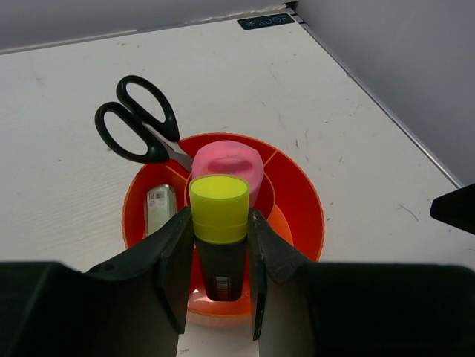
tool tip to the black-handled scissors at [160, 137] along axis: 0.090 meters
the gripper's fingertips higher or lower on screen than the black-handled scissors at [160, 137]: lower
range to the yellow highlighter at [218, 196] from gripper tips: 0.024 meters
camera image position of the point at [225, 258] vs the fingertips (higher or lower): lower
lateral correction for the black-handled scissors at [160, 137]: left
